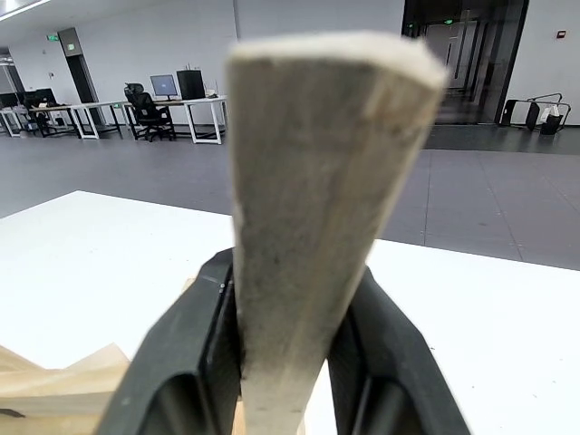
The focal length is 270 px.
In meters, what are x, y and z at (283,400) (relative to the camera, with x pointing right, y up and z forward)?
(-0.002, -0.049, 0.082)

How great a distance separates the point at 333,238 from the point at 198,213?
41.2cm

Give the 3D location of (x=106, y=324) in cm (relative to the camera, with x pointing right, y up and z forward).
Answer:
(-17.0, -8.6, 25.8)

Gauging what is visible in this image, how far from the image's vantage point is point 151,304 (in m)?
0.276

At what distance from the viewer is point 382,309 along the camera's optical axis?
0.062m

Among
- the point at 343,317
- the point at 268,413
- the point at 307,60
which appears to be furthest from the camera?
the point at 268,413

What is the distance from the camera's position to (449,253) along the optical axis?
303mm

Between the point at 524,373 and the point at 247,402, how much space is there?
217 mm

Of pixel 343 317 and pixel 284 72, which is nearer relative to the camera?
pixel 284 72

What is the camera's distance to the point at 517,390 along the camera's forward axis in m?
0.186

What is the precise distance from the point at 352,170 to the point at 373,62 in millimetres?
15

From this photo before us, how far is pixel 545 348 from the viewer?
0.208 meters

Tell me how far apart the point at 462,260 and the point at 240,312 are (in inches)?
11.97

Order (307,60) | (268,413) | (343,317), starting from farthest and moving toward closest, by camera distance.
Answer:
(268,413) > (343,317) > (307,60)

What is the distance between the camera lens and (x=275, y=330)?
0.063 metres

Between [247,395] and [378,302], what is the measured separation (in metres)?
0.048

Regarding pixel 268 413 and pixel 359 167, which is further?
pixel 268 413

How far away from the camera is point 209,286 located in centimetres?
6.3

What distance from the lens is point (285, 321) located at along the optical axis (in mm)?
61

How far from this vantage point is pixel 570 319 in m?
0.224

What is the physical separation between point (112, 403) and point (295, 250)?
43 mm

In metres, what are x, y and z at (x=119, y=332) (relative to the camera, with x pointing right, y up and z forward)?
(-0.153, -0.090, 0.249)

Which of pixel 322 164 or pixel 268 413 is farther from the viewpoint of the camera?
pixel 268 413
